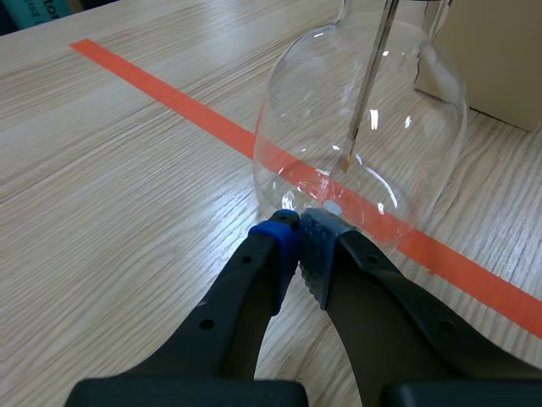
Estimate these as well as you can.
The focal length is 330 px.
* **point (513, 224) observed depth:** 19.3cm
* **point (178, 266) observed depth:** 16.7cm
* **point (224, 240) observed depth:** 17.8cm
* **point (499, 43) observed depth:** 22.7cm
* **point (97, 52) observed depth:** 29.9cm
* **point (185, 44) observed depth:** 31.2cm
